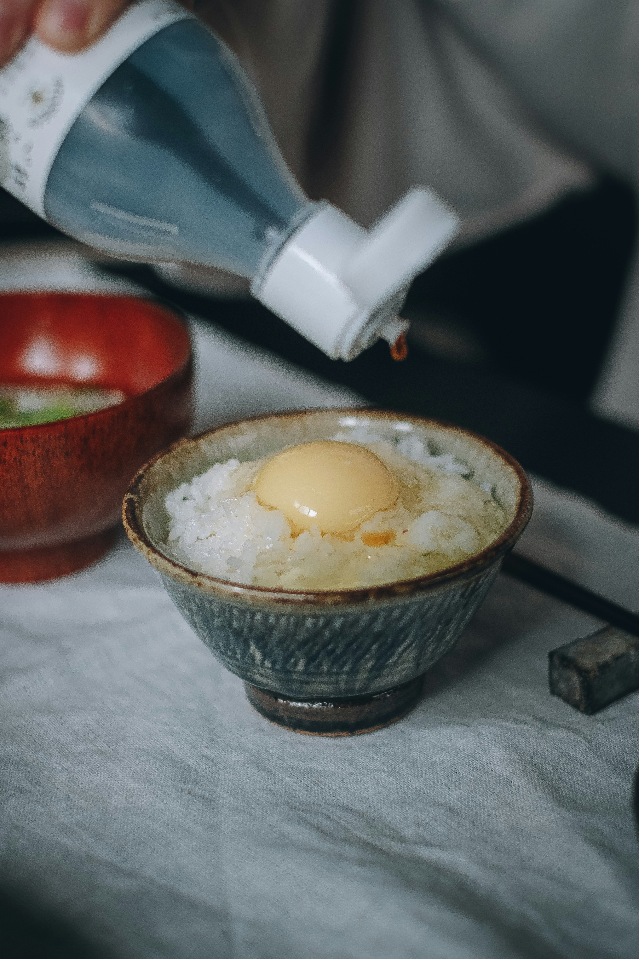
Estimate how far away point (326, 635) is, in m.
0.36
